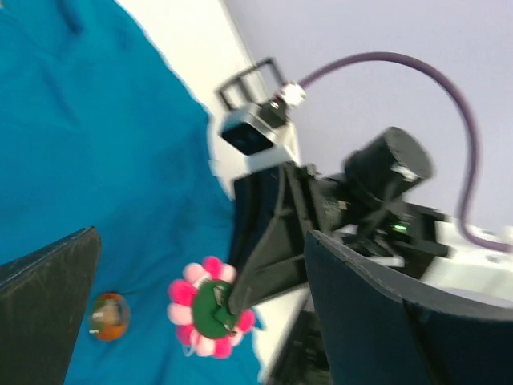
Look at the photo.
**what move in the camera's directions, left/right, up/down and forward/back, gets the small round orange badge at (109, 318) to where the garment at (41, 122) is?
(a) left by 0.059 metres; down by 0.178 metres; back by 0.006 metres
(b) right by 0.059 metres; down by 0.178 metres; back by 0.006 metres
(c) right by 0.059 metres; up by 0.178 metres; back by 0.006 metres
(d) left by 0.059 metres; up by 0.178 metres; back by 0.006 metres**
(d) left by 0.059 metres; up by 0.178 metres; back by 0.006 metres

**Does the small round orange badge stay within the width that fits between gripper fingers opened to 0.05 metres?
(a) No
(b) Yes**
(b) Yes

